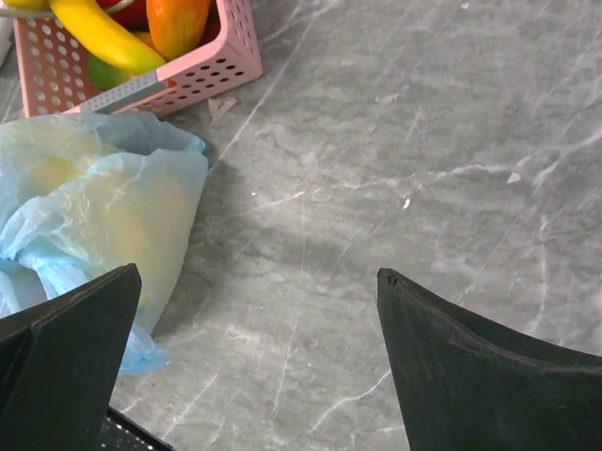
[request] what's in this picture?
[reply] A wrist-camera view of a grey marbled surface with a crumpled translucent blue plastic bag on the left, a pink basket of colourful fruit or vegetable-like items at the top left, and two dark gripper fingers at the bottom.
[request] In terms of distance to the camera, which is greater: pixel (353, 269) or the plastic bag at (81, 207)?
[reply] Pixel (353, 269)
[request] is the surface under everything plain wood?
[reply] No, it's grey with a marble-like pattern.
[request] Give me the direct distance from pixel (365, 119) to pixel (442, 143).
[reply] 6.2 cm
